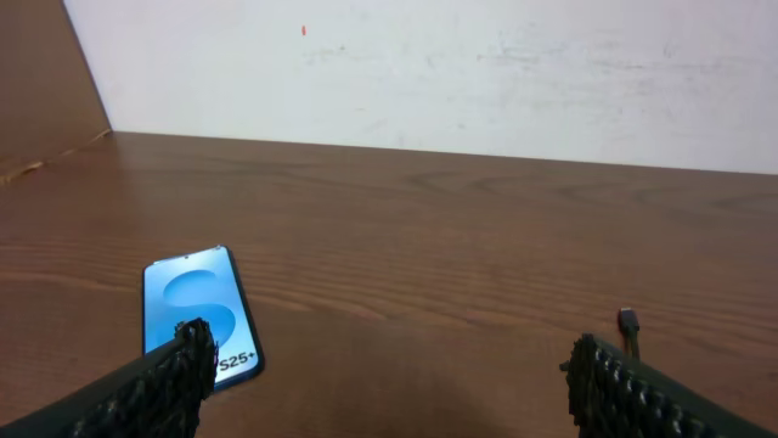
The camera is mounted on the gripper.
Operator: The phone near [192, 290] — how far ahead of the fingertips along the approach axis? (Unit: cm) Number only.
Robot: 20.4
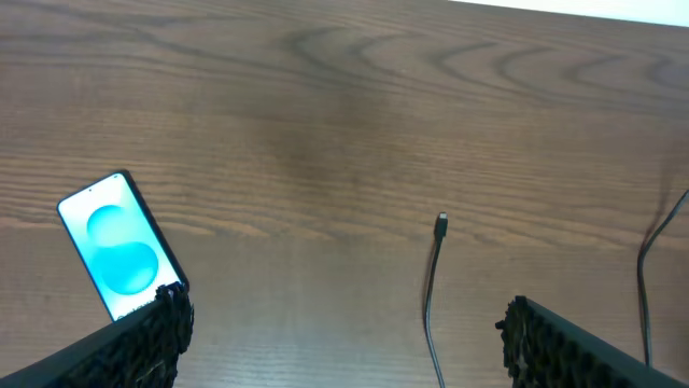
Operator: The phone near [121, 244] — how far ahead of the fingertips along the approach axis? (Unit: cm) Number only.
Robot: 23.4
